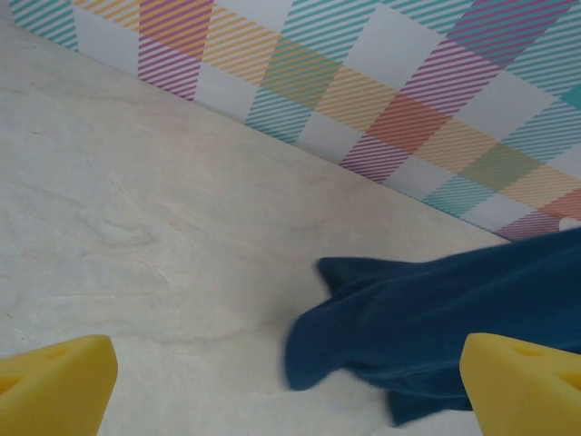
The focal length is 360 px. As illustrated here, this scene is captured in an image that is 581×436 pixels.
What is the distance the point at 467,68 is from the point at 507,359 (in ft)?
1.504

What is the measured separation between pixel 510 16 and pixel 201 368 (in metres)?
0.512

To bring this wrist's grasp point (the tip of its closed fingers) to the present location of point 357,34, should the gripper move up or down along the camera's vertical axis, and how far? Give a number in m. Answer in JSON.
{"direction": "up", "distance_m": 0.259}

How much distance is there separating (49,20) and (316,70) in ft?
1.227

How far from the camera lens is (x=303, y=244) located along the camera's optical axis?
517 millimetres

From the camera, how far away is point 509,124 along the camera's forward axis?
1.617ft

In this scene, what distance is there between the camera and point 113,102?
50.6cm

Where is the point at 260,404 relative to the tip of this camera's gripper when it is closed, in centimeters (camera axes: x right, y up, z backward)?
(-2.9, -17.5, -30.8)

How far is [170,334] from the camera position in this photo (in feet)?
1.311

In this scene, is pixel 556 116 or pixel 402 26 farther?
pixel 556 116

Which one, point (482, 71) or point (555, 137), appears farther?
point (555, 137)

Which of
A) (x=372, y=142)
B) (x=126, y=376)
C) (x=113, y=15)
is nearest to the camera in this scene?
(x=126, y=376)

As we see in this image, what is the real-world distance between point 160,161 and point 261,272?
0.684 feet

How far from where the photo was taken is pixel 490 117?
1.603 ft

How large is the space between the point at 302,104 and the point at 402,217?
256mm

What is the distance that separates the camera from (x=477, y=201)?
63.7 centimetres

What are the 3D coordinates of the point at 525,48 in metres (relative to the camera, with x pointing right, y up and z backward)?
(0.276, 0.196, -0.406)

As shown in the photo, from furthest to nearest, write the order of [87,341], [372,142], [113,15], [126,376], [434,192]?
[434,192], [372,142], [113,15], [126,376], [87,341]

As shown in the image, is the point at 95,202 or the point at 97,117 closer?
the point at 95,202

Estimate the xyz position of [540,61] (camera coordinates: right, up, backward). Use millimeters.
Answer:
(300, 185, -414)

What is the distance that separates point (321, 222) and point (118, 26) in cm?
39.2

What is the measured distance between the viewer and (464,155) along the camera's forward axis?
55.5cm

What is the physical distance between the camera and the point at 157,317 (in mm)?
403

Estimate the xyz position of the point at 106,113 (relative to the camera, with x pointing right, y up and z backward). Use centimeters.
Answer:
(-25.0, 14.7, -49.4)

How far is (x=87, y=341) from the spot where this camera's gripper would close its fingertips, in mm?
49

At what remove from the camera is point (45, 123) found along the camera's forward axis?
456mm

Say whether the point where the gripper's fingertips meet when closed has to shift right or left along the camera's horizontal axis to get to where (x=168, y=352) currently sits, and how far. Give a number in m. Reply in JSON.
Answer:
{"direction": "left", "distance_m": 0.130}
